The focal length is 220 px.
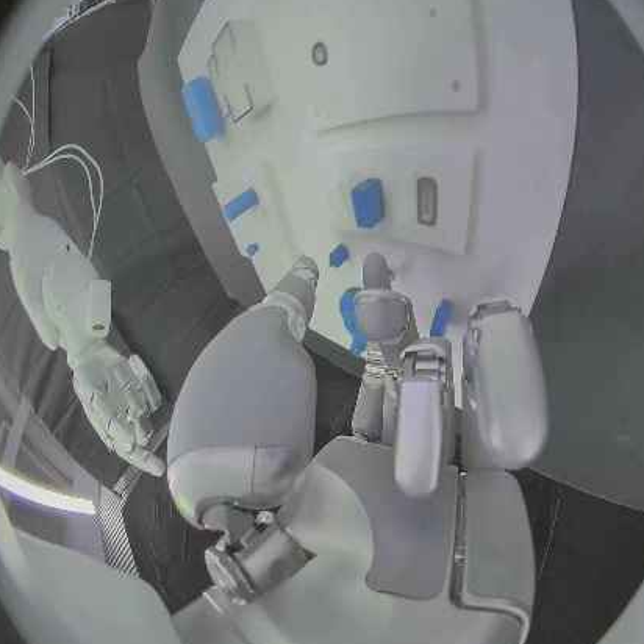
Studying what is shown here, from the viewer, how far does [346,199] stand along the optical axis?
0.488 feet

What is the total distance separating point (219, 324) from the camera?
1.415 m

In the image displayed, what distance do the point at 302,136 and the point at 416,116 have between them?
0.310 ft

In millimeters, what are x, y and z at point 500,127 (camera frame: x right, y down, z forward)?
(84, -76, 61)

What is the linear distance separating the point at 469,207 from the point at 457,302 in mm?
64

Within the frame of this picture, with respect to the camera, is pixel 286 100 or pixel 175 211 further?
pixel 175 211

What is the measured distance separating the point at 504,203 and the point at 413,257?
7.2cm

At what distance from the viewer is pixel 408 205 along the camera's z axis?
11.7cm

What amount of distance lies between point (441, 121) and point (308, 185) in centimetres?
11.9

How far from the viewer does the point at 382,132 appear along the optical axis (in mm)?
106

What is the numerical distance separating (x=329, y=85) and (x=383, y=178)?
0.062 meters

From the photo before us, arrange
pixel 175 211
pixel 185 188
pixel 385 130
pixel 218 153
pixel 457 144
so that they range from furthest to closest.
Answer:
pixel 175 211, pixel 185 188, pixel 218 153, pixel 385 130, pixel 457 144

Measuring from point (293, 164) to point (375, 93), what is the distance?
100mm

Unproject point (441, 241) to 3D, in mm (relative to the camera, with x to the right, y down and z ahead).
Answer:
(74, -41, 115)

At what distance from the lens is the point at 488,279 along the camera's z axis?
0.109 metres

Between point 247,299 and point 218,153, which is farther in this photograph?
point 247,299

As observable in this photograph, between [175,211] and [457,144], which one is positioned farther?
[175,211]

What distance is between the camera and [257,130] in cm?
17.6

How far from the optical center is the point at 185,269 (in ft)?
3.619

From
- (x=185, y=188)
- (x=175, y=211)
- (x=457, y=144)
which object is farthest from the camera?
(x=175, y=211)

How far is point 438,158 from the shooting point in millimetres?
89

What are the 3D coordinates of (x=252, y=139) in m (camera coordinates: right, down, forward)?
(-0.077, -0.153, 0.188)

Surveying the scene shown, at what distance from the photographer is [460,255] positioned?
0.116 meters
